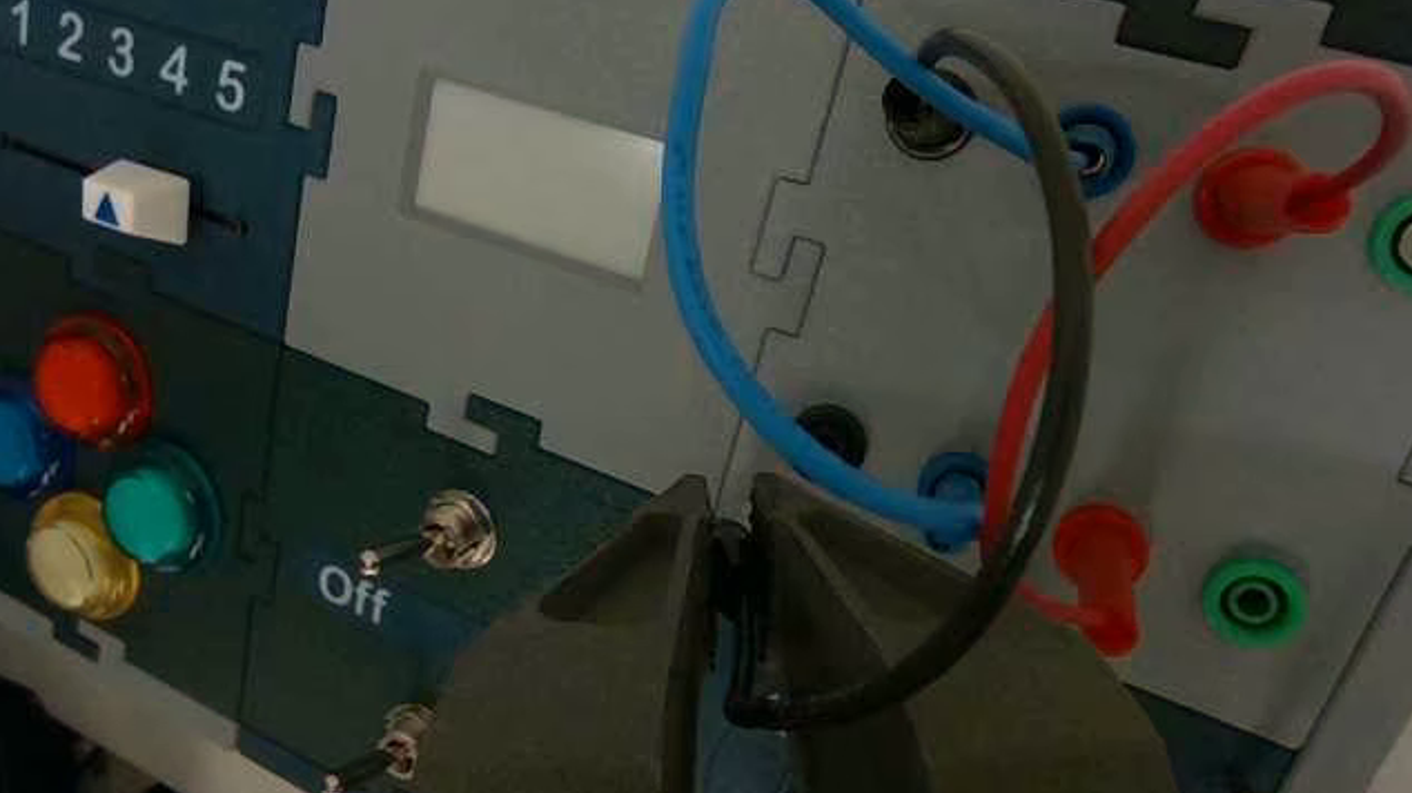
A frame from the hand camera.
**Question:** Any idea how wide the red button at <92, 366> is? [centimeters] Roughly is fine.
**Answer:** 3 cm

